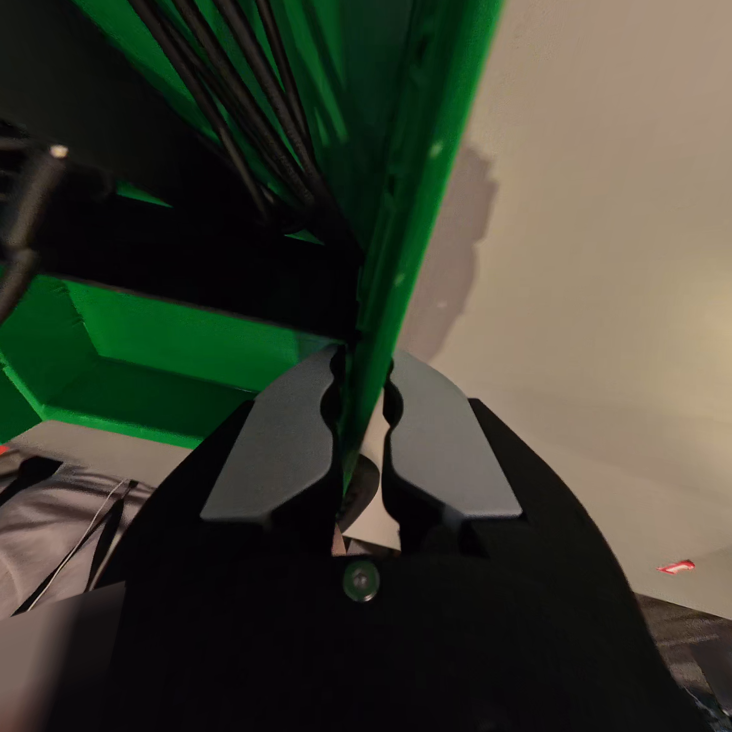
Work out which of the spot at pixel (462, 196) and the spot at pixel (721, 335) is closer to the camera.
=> the spot at pixel (462, 196)
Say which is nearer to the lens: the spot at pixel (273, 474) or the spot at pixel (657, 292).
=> the spot at pixel (273, 474)
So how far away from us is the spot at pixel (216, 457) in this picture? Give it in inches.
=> 3.0 in
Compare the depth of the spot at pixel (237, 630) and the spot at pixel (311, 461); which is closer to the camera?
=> the spot at pixel (237, 630)
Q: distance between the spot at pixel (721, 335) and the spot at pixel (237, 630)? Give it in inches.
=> 10.1 in
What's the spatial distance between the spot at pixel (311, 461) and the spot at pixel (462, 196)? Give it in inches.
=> 5.3 in
